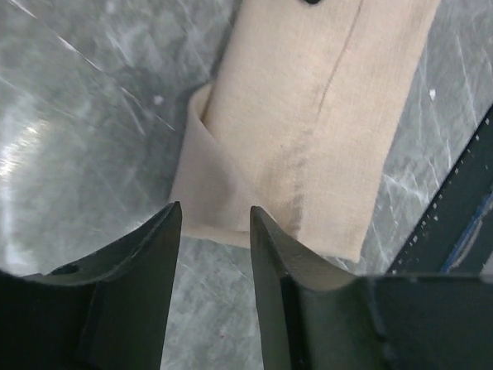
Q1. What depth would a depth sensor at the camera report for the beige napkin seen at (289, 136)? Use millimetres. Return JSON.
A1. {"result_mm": 225}

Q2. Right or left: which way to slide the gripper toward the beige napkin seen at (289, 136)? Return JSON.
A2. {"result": "right"}

